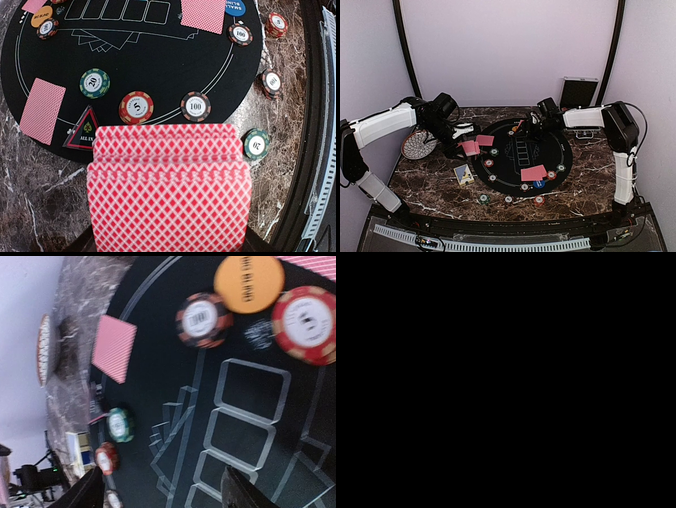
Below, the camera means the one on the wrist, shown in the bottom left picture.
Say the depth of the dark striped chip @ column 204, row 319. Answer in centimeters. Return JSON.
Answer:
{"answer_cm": 13.0}
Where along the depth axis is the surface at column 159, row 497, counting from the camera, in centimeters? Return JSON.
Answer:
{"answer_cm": 18.4}
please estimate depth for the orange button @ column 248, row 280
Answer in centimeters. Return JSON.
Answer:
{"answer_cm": 11.0}
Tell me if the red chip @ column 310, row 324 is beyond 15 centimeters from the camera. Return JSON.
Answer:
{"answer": false}
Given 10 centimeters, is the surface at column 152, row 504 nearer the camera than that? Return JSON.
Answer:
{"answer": false}
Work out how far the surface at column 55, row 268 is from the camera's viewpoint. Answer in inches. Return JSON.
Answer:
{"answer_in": 19.2}
